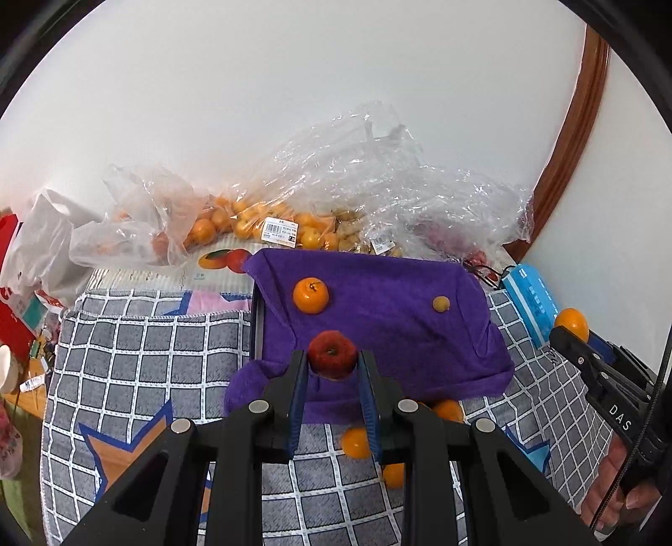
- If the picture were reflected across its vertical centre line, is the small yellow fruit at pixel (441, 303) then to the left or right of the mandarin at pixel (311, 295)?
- left
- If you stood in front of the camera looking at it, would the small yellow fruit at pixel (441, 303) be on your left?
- yes
